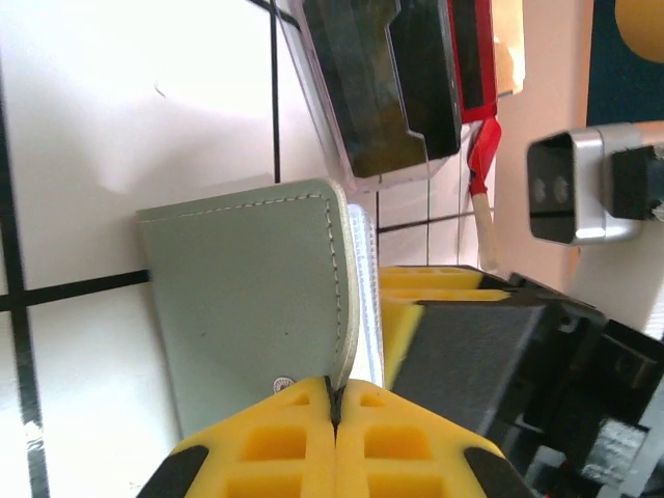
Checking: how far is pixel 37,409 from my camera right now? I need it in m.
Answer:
0.10 m.
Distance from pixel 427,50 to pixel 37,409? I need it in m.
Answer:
0.19 m.
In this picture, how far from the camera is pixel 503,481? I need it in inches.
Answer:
2 in.
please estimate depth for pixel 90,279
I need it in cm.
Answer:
11 cm.
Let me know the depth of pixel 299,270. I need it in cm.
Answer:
9 cm.
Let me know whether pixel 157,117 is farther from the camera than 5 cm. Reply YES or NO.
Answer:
YES.
